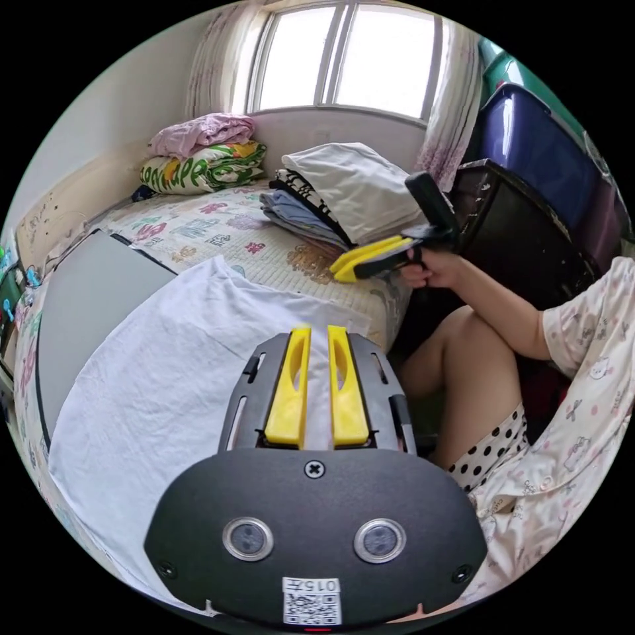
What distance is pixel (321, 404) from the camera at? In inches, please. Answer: 11.3 inches
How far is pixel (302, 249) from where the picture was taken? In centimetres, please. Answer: 62.0 centimetres
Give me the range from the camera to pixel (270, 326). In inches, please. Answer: 14.0 inches
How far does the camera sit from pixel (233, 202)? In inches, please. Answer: 37.1 inches
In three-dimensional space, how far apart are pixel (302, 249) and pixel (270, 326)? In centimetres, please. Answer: 37.9 centimetres
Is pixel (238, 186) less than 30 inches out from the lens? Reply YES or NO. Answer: NO
